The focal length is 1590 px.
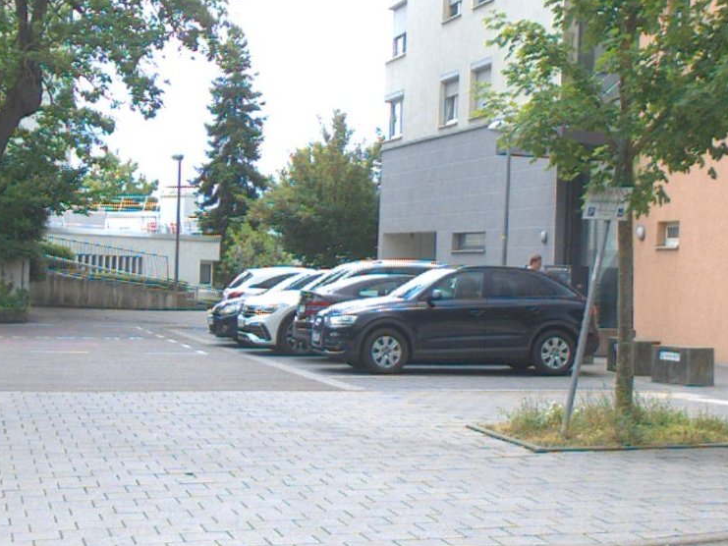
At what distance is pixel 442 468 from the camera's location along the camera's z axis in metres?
12.7

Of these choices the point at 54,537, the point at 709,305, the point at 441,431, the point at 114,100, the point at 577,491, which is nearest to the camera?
the point at 54,537

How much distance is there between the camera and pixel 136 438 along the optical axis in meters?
14.6

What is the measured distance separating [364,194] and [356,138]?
2187 millimetres

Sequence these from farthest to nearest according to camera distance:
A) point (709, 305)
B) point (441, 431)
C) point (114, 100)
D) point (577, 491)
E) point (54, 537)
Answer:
1. point (114, 100)
2. point (709, 305)
3. point (441, 431)
4. point (577, 491)
5. point (54, 537)

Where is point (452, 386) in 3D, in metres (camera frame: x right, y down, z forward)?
(1.15, 1.42, 20.85)

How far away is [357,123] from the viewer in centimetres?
5356

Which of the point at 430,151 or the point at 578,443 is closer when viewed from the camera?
the point at 578,443

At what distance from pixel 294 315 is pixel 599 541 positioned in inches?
743

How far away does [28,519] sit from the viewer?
10.4 metres

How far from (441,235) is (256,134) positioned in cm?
2853

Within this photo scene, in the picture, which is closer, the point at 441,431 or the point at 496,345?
the point at 441,431

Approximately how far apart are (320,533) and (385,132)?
43.4 m

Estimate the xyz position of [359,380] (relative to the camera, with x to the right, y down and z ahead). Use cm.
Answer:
(-7, 142, 2211)

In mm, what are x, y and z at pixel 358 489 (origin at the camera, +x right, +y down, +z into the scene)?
(-43, 1503, 11552)

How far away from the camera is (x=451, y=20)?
43.1 meters

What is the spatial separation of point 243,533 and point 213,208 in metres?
61.9

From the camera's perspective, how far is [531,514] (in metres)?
10.3

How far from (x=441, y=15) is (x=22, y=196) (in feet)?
42.0

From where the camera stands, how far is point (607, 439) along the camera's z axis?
14.1m

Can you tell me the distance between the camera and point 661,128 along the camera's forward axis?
47.3 feet

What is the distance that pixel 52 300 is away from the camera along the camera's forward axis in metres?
45.1

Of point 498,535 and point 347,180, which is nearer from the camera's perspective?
point 498,535
